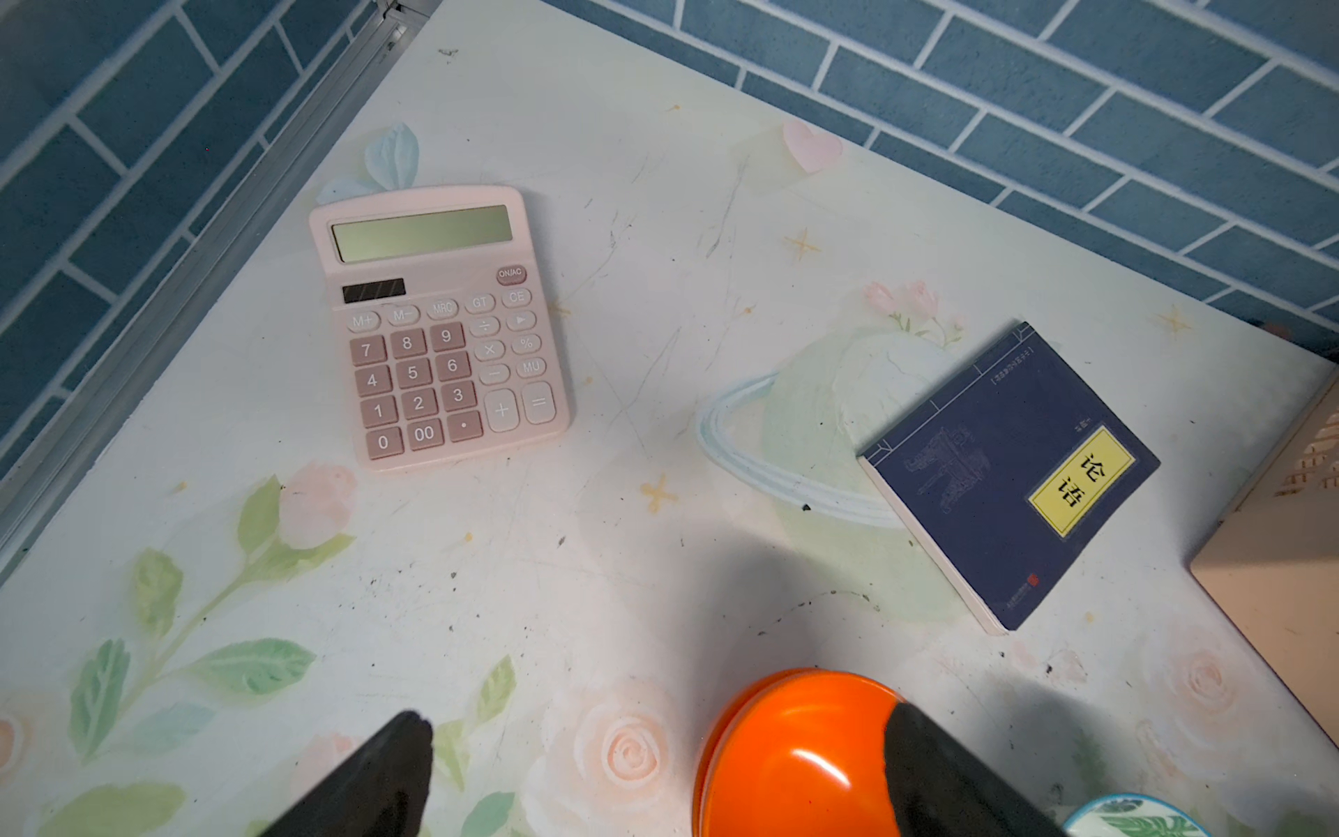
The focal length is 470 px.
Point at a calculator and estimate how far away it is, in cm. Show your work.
Location: (443, 333)
Edge pixels: (413, 188), (468, 456)
Size in pixels = √((468 − 413)² + (456 − 188)²) = 274 px
True size ≈ 14.7 cm
Distance from the camera = focal length × true size / size in pixels = 470 × 14.7 / 274 = 25.2 cm
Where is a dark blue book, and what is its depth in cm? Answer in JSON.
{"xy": [1006, 469], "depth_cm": 31.6}
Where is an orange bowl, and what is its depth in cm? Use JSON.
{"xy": [792, 759], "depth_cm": 24.2}
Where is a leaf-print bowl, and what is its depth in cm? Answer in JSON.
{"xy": [1132, 806], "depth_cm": 24.4}
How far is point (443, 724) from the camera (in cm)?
23.7
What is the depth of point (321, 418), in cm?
26.7
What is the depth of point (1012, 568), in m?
0.29
